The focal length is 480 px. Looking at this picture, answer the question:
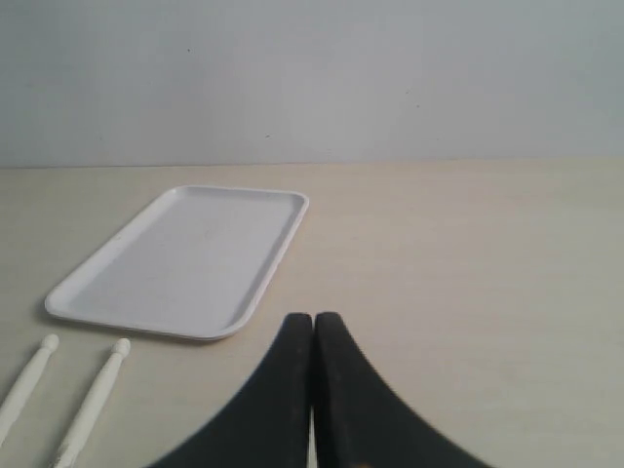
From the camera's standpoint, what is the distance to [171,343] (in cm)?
39.2

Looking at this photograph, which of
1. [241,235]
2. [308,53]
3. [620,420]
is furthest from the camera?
[308,53]

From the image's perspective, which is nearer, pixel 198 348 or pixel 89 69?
pixel 198 348

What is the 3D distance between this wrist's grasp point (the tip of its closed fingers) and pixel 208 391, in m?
0.258

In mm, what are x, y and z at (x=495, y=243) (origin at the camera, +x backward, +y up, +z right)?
(-492, -27, 189)

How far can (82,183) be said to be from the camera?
672mm

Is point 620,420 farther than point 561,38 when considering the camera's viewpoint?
No

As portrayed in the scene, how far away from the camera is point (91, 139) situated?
27.37 inches

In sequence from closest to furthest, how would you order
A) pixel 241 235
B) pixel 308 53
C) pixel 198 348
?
pixel 198 348 < pixel 241 235 < pixel 308 53

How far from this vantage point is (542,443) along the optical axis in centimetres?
30.2

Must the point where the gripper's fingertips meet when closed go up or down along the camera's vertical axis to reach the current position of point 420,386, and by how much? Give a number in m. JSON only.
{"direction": "down", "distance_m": 0.089}

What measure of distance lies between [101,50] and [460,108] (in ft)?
1.540

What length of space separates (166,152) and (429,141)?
1.225 feet

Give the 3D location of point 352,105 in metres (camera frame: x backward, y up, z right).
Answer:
(-0.637, 0.146, 0.056)

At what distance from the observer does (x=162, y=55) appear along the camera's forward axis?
2.035 ft

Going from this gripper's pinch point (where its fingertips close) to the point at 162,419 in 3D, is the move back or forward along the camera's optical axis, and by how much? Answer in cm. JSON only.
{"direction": "forward", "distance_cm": 21.0}

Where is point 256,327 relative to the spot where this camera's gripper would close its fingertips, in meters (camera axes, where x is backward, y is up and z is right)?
(-0.282, -0.061, -0.044)

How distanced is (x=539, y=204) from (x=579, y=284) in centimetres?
14.6

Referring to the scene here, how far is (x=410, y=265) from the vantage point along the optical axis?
467mm

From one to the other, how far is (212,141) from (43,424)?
0.431 m

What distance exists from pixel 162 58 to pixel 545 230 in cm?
50.2

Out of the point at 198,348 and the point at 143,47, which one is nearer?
the point at 198,348

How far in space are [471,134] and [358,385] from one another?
616mm

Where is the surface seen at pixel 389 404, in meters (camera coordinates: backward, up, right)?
(-0.078, -0.030, 0.013)

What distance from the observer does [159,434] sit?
1.053 ft

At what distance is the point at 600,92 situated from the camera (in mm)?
603

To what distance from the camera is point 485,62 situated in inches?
23.38
